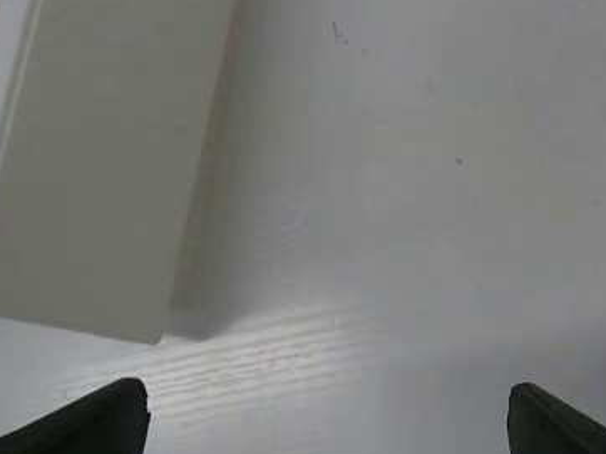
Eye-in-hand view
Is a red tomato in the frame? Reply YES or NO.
NO

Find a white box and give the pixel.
(2, 98)

